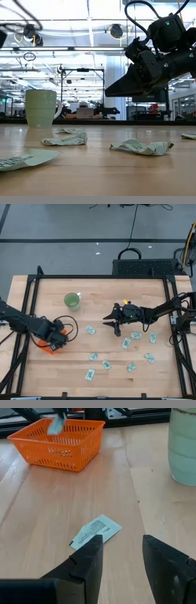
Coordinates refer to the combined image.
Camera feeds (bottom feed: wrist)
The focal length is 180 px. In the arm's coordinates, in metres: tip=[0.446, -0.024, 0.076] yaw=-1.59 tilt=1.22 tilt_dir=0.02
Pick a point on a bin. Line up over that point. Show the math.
Bin: at (58, 444)
Going straight down, the gripper lands at: (124, 600)
Error right in the image ≈ -0.088 m
Error up in the image ≈ 0.221 m
Image right, in the arm's axes = (cos(yaw), sin(yaw)) = (cos(-1.59), sin(-1.59)) = (-0.019, -1.000)
Image up, in the arm's axes = (-sin(yaw), cos(yaw)) = (1.000, -0.019)
Move = error right × image right + error up × image up = -0.088 × (-0.019, -1.000) + 0.221 × (1.000, -0.019) = (0.223, 0.084) m
Target = tip + move = (0.446, -0.024) + (0.223, 0.084) = (0.669, 0.060) m
Length of the move = √(0.223² + 0.084²) = 0.238 m
Lined up before the move (within 0.02 m)? 0.238 ≥ 0.02, so no
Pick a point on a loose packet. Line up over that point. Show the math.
Loose packet: at (96, 530)
Going straight down, the gripper lands at: (124, 600)
Error right in the image ≈ -0.028 m
Error up in the image ≈ 0.080 m
Image right, in the arm's axes = (cos(yaw), sin(yaw)) = (cos(-1.59), sin(-1.59)) = (-0.019, -1.000)
Image up, in the arm's axes = (-sin(yaw), cos(yaw)) = (1.000, -0.019)
Move = error right × image right + error up × image up = -0.028 × (-0.019, -1.000) + 0.080 × (1.000, -0.019) = (0.081, 0.026) m
Target = tip + move = (0.446, -0.024) + (0.081, 0.026) = (0.527, 0.002) m
Length of the move = √(0.081² + 0.026²) = 0.085 m
Lined up before the move (within 0.02 m)? 0.085 ≥ 0.02, so no
